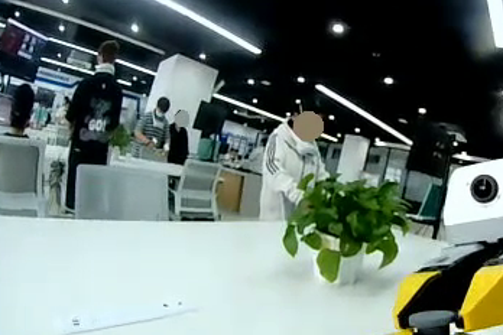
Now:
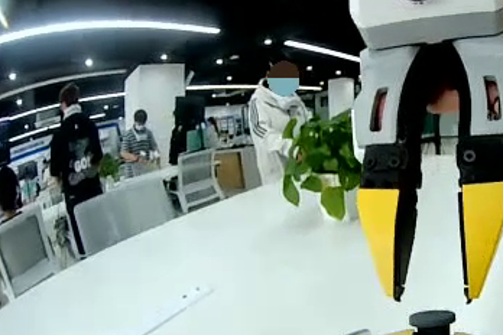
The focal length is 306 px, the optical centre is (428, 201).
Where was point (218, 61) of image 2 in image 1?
[250, 81]
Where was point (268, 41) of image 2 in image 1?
[301, 78]
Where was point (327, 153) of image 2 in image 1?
[334, 216]
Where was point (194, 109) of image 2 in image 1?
[215, 120]
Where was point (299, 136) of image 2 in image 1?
[312, 191]
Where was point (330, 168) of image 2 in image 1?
[333, 231]
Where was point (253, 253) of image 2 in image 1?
[240, 287]
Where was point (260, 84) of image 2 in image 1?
[285, 121]
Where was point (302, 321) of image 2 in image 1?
out of view
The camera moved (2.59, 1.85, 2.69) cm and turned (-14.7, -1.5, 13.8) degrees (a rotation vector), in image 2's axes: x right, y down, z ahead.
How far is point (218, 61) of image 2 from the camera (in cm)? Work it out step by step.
Same point in image 1: (250, 81)
Lens distortion: too large to triangulate
Depth by eye ≈ 411.4 cm
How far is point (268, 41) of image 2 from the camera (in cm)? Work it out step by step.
Same point in image 1: (301, 78)
Lens distortion: too large to triangulate
Depth by eye ≈ 402.8 cm
